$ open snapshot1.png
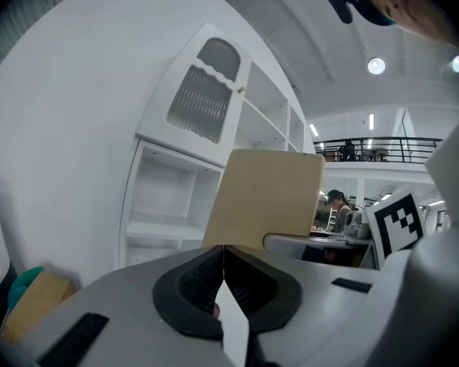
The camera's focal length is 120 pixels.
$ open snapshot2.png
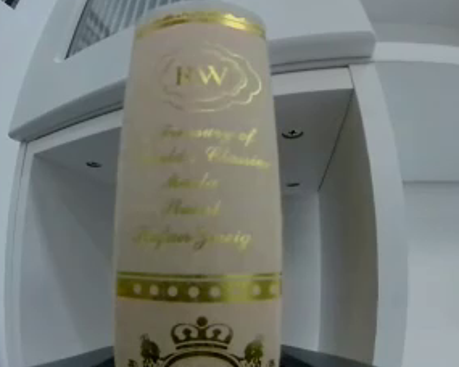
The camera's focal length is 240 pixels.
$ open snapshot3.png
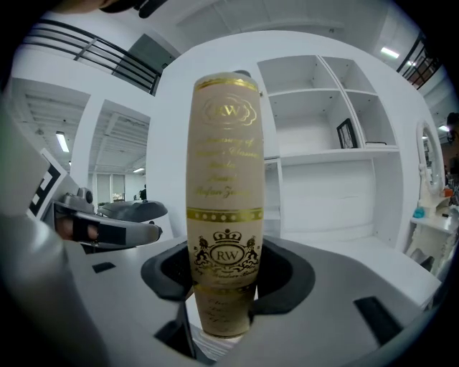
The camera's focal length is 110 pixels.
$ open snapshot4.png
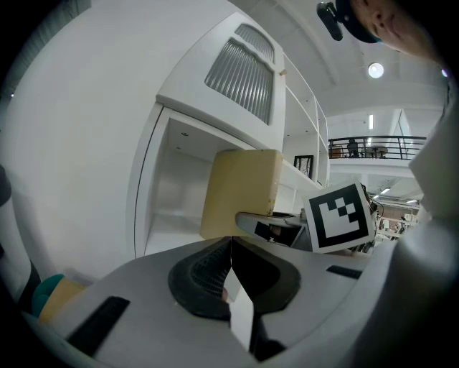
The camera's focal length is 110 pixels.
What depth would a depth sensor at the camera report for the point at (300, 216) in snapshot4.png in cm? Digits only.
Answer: 12.1
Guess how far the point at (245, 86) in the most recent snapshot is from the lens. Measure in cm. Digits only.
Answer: 19.8
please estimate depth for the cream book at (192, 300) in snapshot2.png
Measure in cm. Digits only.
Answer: 5.3
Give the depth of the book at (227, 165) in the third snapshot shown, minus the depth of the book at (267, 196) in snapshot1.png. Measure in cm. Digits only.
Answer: -10.9
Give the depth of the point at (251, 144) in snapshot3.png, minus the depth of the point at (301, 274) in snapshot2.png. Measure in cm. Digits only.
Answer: -24.3
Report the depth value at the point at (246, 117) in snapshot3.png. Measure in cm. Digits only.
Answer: 6.1
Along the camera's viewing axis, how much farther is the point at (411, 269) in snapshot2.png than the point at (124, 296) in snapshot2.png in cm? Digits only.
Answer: 23.1
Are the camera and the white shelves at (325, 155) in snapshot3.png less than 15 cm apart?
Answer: nope
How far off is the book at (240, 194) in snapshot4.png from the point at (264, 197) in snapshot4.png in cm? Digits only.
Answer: 4.7
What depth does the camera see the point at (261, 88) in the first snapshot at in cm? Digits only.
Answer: 67.6
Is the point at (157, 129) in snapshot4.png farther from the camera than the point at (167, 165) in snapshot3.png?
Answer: nope
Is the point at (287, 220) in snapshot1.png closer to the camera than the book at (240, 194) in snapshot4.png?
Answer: yep
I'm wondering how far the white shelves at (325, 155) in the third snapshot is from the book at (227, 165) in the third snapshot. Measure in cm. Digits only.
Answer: 53.0
